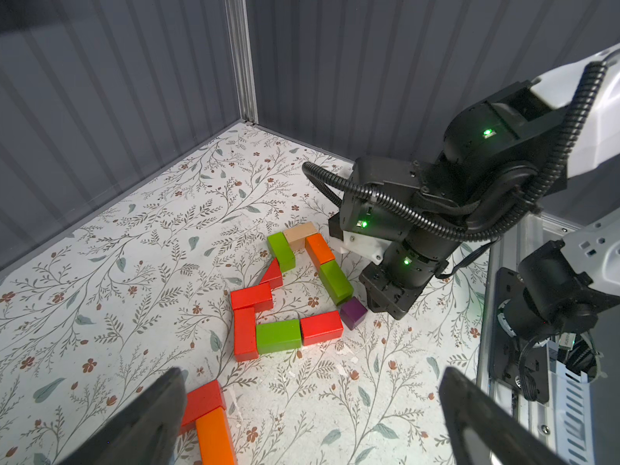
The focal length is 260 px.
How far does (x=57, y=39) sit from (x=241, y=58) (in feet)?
1.334

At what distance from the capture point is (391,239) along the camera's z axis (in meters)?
0.254

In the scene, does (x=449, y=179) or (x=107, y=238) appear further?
(x=107, y=238)

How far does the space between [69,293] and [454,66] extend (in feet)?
2.528

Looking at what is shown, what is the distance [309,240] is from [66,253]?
42.7cm

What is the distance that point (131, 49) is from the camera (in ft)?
1.638

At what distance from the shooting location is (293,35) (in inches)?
24.59

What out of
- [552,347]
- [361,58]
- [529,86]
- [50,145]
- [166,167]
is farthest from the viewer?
[166,167]

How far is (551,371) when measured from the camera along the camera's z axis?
365mm

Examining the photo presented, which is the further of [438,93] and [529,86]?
[438,93]

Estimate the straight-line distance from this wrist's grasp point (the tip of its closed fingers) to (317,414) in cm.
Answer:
28.2

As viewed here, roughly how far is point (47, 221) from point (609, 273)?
0.833 meters

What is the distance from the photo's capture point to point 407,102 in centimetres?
58.3

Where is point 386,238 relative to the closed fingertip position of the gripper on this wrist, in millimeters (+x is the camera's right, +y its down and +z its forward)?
(74, -45, 158)

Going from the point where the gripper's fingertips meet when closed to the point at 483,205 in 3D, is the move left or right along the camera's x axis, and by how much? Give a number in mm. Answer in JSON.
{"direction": "right", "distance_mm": 132}

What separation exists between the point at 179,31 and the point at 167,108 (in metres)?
0.153

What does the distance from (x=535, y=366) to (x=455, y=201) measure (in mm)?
312

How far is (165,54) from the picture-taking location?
55.6cm

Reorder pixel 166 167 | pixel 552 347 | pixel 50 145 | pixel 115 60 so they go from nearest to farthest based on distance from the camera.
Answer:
1. pixel 552 347
2. pixel 50 145
3. pixel 115 60
4. pixel 166 167

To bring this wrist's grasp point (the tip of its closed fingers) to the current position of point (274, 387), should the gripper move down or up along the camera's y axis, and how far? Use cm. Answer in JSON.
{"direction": "down", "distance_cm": 14.1}

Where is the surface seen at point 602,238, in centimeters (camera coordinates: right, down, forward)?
(31.3, 0.6, 27.7)

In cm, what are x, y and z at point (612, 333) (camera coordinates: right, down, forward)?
(47.4, 14.7, 40.5)

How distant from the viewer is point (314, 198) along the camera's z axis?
577mm

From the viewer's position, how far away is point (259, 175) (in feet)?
2.036

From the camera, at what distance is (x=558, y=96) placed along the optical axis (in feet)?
0.596

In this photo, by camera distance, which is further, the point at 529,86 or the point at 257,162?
the point at 257,162

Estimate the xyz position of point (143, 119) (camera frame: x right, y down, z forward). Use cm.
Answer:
(-36.2, -23.1, 56.7)
